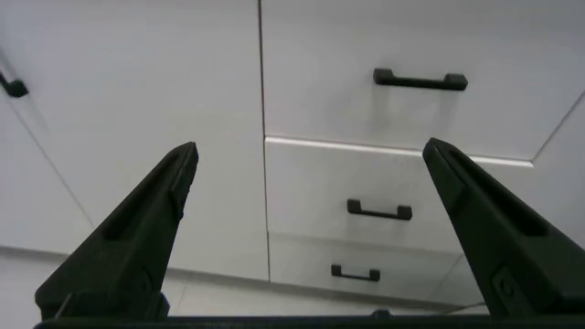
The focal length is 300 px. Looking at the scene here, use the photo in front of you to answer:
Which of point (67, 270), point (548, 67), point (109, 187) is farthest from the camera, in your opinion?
point (109, 187)

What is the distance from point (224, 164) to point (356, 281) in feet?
1.311

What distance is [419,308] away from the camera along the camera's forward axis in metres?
0.706

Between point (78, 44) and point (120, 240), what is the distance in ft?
1.284

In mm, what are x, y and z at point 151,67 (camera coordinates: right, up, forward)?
(-174, 126, 372)

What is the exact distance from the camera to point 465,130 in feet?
1.267

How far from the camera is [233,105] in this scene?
1.296ft

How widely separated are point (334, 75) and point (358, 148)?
113 millimetres

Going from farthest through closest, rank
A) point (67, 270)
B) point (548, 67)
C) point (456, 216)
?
point (548, 67)
point (456, 216)
point (67, 270)

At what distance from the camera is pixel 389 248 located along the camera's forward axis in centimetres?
55.6

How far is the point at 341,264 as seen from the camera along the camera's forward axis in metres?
0.610

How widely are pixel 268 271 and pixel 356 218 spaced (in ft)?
0.848

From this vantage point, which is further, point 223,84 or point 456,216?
point 223,84

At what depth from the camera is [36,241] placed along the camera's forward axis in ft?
2.192

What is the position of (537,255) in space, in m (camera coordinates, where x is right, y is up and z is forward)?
(0.062, -0.022, 0.073)

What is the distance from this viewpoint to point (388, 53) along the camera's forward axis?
1.098ft

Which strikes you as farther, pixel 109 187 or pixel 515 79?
pixel 109 187

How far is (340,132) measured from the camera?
40.8cm

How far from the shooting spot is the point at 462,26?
310 mm

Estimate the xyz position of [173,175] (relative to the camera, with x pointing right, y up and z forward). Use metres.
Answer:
(-0.041, -0.003, 0.104)

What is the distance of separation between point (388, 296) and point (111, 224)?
752mm

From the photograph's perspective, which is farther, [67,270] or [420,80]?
[420,80]

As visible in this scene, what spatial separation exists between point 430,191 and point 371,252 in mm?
183
